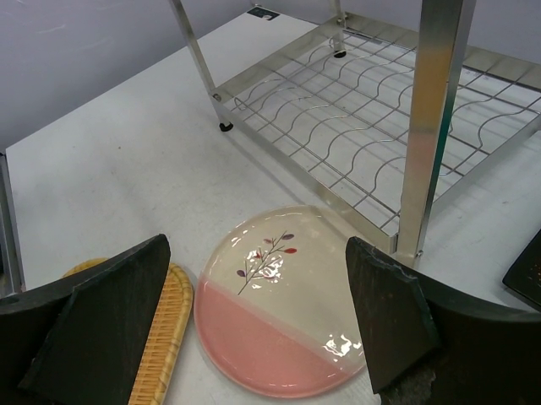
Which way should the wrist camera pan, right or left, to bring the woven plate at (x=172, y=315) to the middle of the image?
left

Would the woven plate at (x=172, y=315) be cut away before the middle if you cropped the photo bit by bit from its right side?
no

